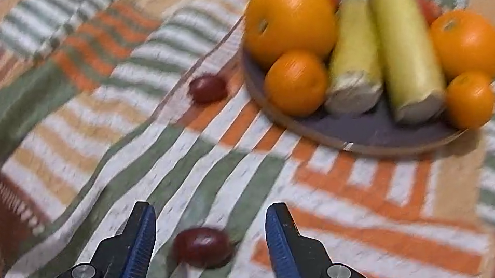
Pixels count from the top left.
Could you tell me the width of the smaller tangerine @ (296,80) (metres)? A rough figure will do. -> 0.04 metres
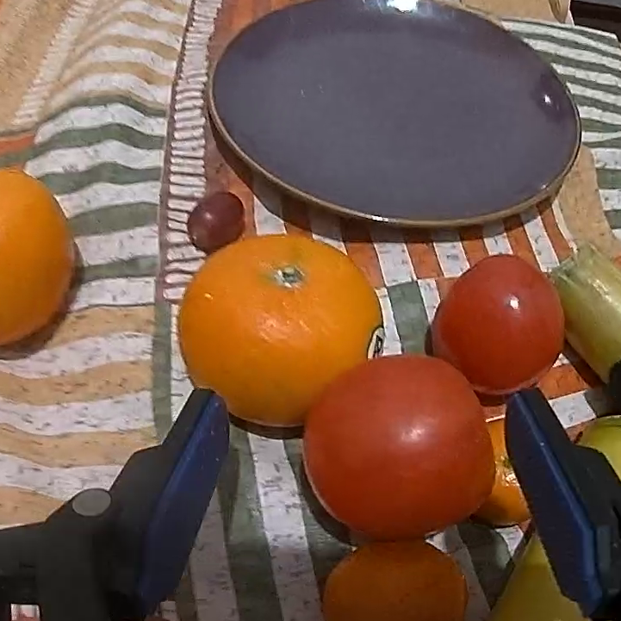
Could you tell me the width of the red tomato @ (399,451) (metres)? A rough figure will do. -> 0.04 metres
